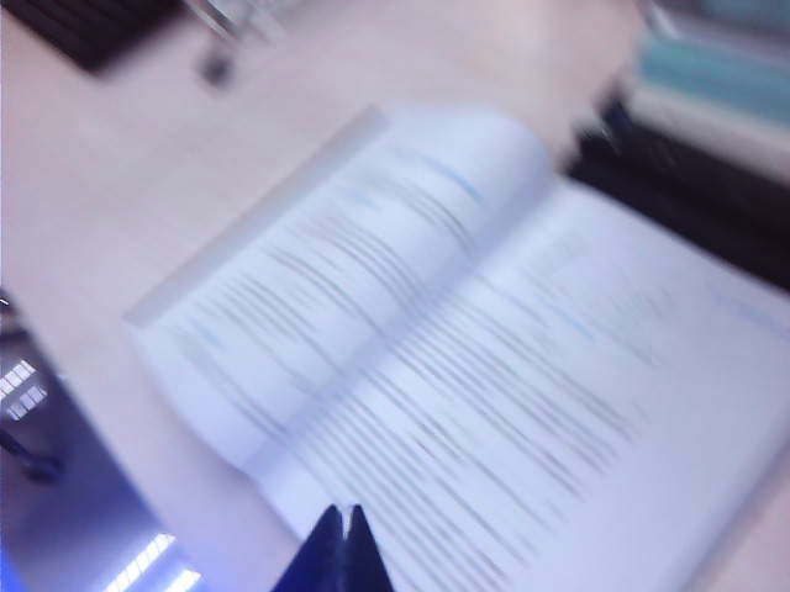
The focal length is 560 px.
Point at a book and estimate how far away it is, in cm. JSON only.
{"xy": [446, 339], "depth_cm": 32.3}
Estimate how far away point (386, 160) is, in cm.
38.1
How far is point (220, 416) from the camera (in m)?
0.29
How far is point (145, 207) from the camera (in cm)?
48.3
